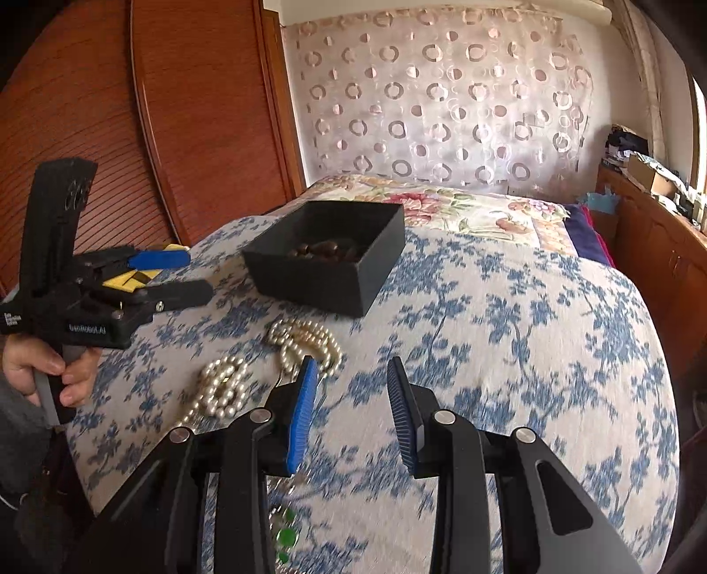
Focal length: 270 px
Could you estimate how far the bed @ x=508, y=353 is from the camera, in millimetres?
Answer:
The depth of the bed @ x=508, y=353 is 184 mm.
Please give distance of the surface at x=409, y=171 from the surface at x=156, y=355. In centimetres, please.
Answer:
The real-world distance between the surface at x=409, y=171 and the surface at x=156, y=355 is approximately 213.5 cm.
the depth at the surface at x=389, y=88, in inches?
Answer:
Relative to the camera, the surface at x=389, y=88 sits at a depth of 61.6 in.
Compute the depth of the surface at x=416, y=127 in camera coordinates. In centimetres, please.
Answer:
The camera is separated from the surface at x=416, y=127 by 170.7 cm.
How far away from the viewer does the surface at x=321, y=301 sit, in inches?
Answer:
In this image, the depth of the surface at x=321, y=301 is roughly 9.6 in.
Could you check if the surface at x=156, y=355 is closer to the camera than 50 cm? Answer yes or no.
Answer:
Yes.
